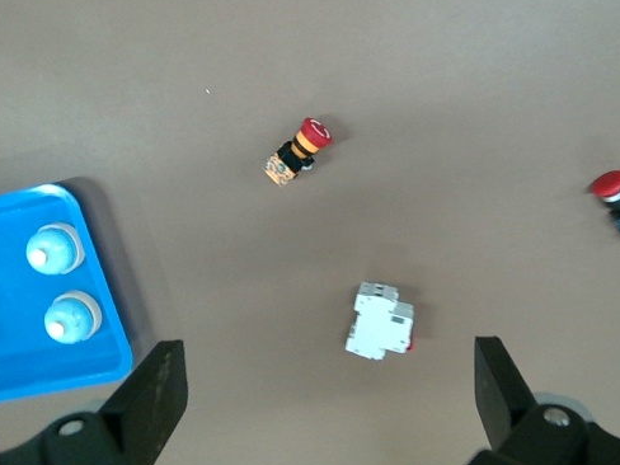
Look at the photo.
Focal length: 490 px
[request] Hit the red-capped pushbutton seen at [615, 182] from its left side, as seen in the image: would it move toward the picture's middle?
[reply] No.
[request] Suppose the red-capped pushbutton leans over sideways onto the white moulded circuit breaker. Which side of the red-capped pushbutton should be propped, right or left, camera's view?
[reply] Left.
